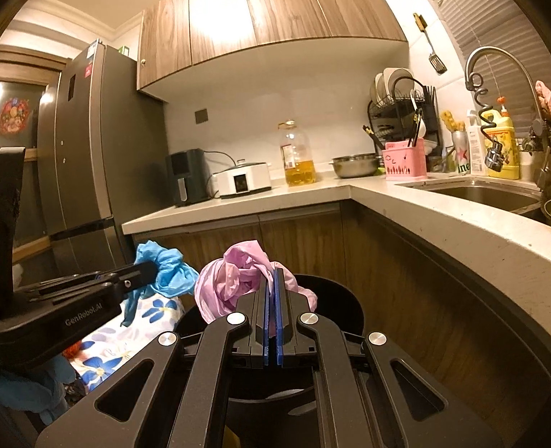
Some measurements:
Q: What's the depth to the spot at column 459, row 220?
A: About 17.4 cm.
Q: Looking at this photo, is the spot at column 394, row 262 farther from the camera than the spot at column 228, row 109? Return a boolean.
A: False
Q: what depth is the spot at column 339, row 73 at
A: About 109.8 cm.
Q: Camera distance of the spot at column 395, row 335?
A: About 42.8 cm.
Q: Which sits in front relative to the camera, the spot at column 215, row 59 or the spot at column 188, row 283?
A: The spot at column 188, row 283.
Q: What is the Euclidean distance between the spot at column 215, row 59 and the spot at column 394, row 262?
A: About 115.6 cm.
